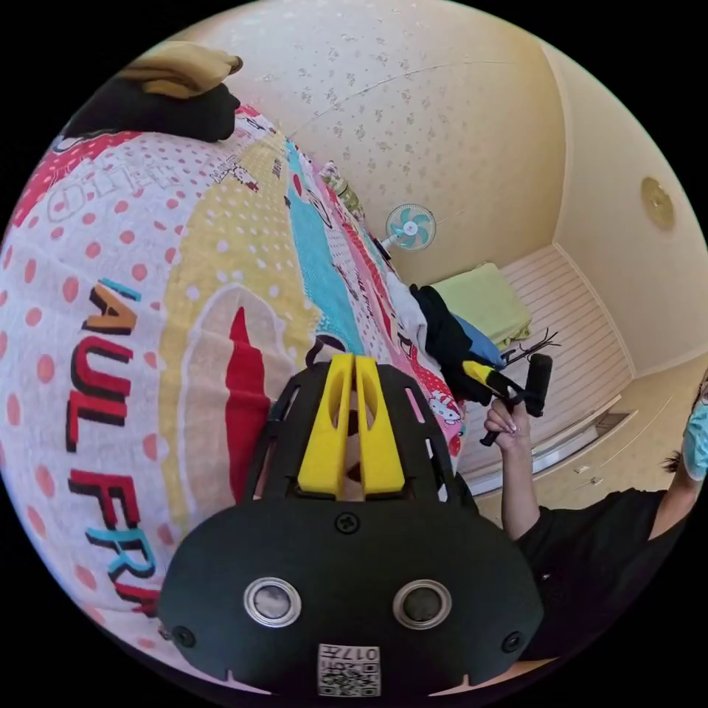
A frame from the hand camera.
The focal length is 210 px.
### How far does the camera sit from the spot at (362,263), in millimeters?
That's 561 millimeters.

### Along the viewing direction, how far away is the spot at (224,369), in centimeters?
About 8.5 centimeters from the camera.

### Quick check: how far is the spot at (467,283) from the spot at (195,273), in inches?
Approximately 102.8 inches.

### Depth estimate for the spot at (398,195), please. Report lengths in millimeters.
Maybe 1257 millimeters.

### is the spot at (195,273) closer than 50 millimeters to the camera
no

